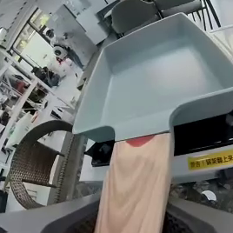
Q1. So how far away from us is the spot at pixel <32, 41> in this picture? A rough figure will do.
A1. 15 feet

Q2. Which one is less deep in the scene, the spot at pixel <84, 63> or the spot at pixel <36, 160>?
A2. the spot at pixel <36, 160>

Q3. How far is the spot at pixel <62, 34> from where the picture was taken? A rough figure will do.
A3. 12 feet

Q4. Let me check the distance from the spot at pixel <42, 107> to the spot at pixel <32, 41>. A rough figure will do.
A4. 14 feet

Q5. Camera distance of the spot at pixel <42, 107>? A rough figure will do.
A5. 7 feet

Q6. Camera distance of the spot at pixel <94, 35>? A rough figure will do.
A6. 13 feet

